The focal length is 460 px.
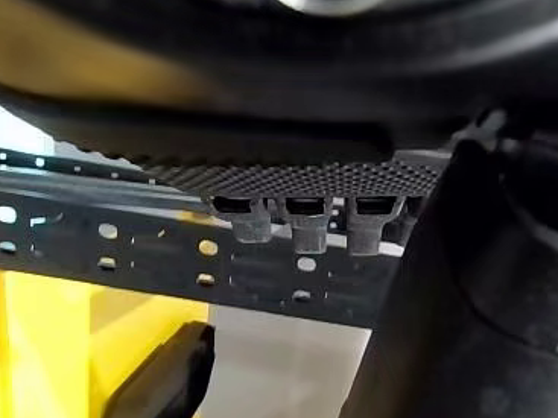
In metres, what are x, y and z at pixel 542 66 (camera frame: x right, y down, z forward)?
(0.029, -0.016, 0.050)

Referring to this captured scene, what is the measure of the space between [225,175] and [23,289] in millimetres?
341

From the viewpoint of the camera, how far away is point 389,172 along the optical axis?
0.247ft

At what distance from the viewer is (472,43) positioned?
1.98 inches

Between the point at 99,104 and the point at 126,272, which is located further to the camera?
the point at 126,272

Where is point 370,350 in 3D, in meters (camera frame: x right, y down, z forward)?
(0.016, 0.026, 0.079)

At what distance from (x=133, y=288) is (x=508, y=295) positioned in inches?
12.07

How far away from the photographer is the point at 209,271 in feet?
1.075

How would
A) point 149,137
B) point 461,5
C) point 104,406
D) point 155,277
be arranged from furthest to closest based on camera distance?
point 104,406, point 155,277, point 149,137, point 461,5

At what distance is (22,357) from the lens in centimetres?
37.3

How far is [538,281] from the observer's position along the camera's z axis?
0.055 metres

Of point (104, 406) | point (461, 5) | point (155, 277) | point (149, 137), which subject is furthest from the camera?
point (104, 406)

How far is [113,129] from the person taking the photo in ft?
0.230

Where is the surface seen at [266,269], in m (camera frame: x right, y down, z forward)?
(-0.008, 0.043, 0.325)

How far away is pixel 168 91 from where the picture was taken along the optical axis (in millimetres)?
62

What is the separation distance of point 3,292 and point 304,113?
0.367m

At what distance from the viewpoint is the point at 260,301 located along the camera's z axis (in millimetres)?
325

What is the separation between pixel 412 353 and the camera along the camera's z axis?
0.069 meters

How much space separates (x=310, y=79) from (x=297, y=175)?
3.4 centimetres

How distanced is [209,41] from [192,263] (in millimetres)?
283

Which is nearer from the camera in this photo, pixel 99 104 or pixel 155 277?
pixel 99 104

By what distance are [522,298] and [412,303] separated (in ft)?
0.056

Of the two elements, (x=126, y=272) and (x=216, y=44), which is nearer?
(x=216, y=44)
